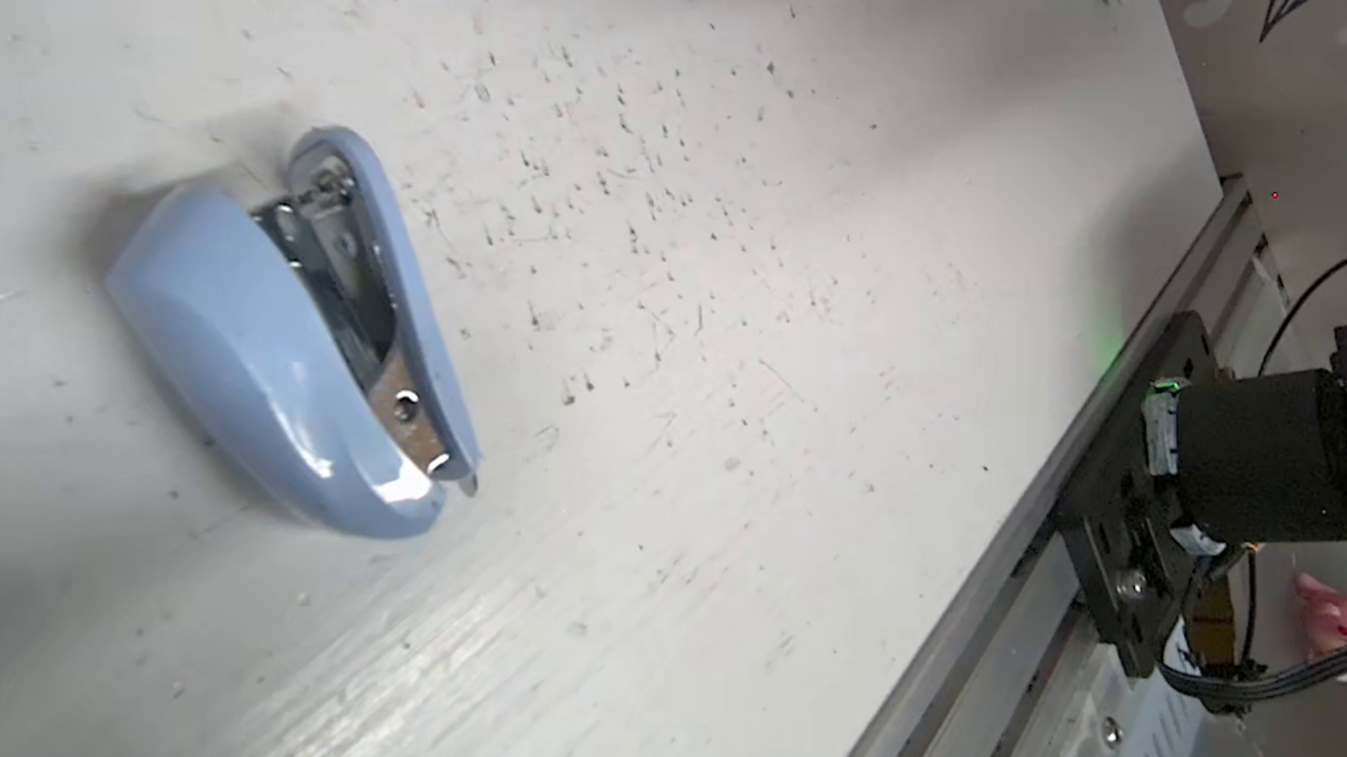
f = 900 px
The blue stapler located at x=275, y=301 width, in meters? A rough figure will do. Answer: 0.04
